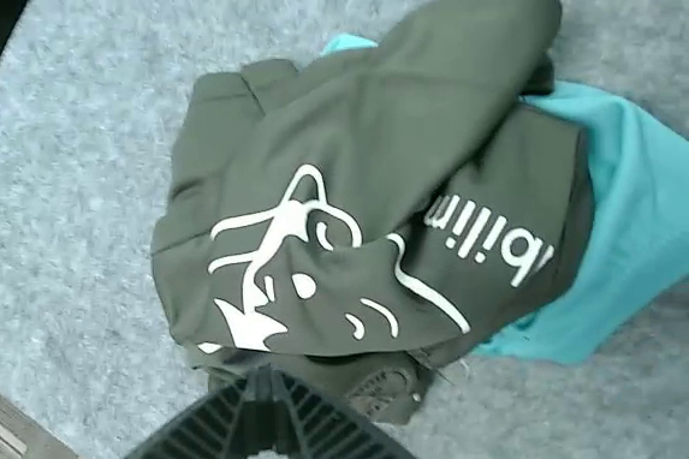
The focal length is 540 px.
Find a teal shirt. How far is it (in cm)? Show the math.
Location: (629, 216)
Edge pixels: (574, 361), (622, 98)
Apparent size = √((622 - 574)² + (361 - 98)²) = 267 px
Real size ≈ 11.2 cm
Depth = focal length × real size / apparent size = 540 × 11.2 / 267 = 22.7 cm
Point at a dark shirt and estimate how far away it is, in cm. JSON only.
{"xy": [340, 204], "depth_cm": 20.9}
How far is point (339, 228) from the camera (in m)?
0.205
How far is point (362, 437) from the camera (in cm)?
10.3
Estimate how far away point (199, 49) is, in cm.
31.2
